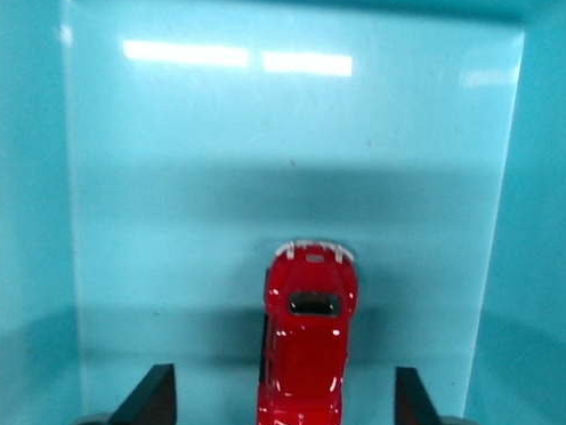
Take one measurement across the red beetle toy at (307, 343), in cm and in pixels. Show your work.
Real size ≈ 4.1 cm
Edge pixels: (263, 340), (348, 346)
Size in the image = √((348 - 263)² + (346 - 340)²) = 85 px
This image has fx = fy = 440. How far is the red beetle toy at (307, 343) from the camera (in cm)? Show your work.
Distance = focal length · real size / size in the image = 440 · 4.1 / 85 = 21.2 cm
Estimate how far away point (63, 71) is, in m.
0.20
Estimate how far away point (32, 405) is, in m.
0.20
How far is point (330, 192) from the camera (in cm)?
22.5
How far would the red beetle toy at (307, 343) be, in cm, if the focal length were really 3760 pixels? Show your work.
Distance = focal length · real size / size in the image = 3760 · 4.1 / 85 = 181.4 cm
